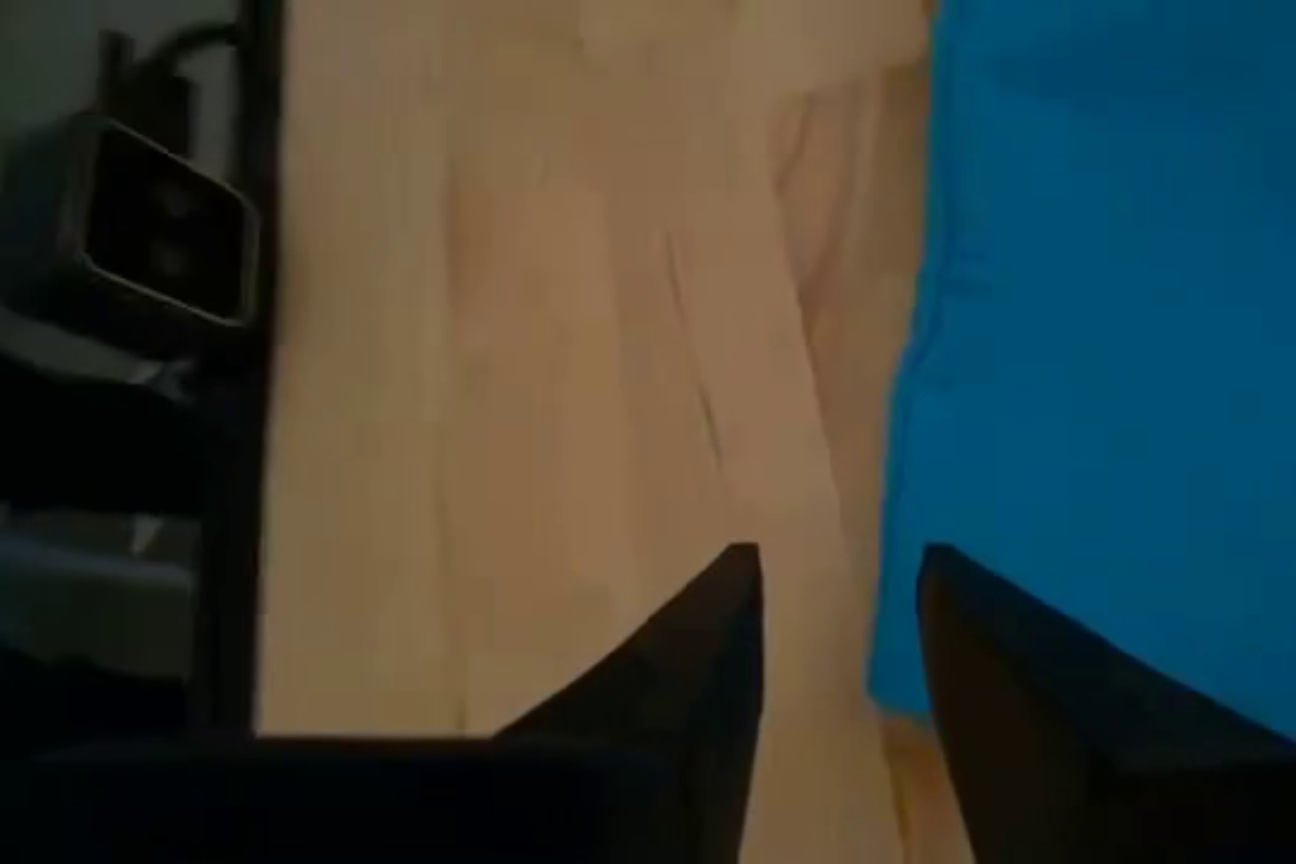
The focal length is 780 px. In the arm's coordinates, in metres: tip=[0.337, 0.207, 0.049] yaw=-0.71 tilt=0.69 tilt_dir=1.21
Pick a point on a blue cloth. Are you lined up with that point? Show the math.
Blue cloth: pixel (1213, 406)
Spot straight below the gripper: (891, 599)
Offset right in the image ≈ 0.066 m
Offset up in the image ≈ 0.037 m
Image right, in the arm's axes = (cos(yaw), sin(yaw)) = (cos(-0.71), sin(-0.71)) = (0.758, -0.652)
Image up, in the arm's axes = (-sin(yaw), cos(yaw)) = (0.652, 0.758)
Move = offset right × image right + offset up × image up = 0.066 × (0.758, -0.652) + 0.037 × (0.652, 0.758) = (0.074, -0.015) m
Goal = tip + move = (0.337, 0.207) + (0.074, -0.015) = (0.411, 0.192) m
Distance to move = √(0.074² + (-0.015)²) = 0.076 m
Lined up (within 0.02 m)? 0.076 ≥ 0.02, so no
